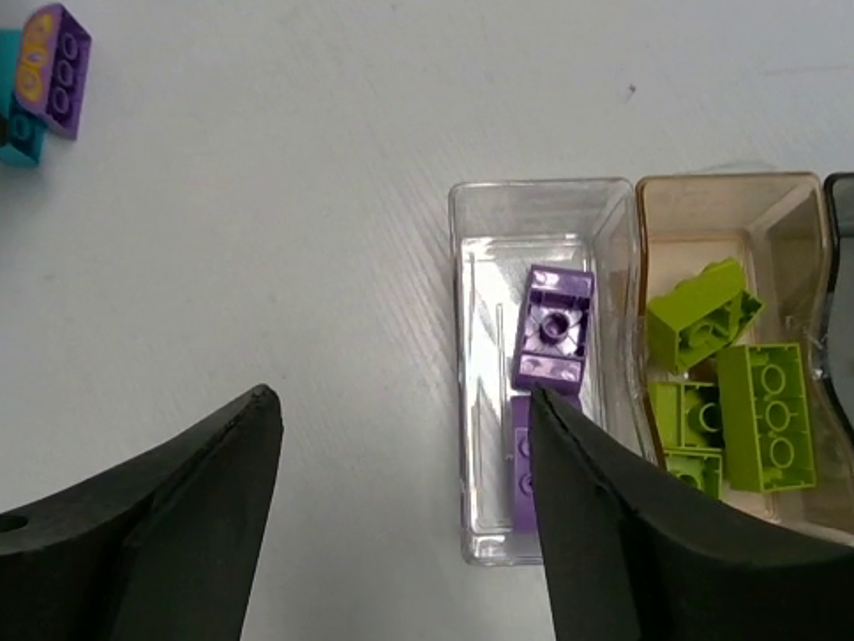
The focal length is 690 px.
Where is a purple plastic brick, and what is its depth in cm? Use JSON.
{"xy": [50, 85], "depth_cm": 36.4}
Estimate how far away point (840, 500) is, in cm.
28.8
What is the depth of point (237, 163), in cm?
37.8
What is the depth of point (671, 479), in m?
0.096
